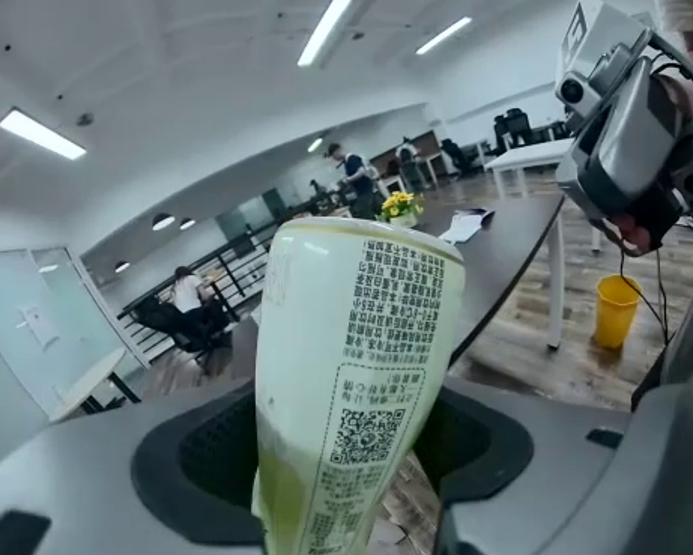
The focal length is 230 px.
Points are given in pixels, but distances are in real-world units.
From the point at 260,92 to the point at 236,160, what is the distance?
1393mm

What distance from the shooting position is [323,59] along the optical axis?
10.975ft

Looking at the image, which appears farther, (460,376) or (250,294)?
(250,294)

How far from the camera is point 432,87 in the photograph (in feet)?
15.140

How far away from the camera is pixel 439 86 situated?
445.5 centimetres

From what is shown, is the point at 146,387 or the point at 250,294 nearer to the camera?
the point at 146,387

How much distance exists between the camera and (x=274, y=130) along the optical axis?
138.24 inches

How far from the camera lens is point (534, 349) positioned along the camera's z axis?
1.022 meters

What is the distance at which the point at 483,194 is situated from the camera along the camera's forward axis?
358.7cm

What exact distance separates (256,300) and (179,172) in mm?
2481

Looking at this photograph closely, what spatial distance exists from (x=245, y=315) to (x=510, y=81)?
22.506ft

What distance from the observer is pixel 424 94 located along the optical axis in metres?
4.907

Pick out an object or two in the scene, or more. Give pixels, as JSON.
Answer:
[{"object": "cup", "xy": [354, 390]}]

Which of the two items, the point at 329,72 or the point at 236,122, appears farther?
the point at 329,72

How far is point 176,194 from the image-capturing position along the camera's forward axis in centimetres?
303.1

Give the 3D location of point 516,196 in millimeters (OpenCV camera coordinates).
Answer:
(2573, -1187, 2888)

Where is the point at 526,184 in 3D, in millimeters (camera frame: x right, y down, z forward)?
(3064, -1526, 3123)

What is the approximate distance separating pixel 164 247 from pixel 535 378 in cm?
691.8
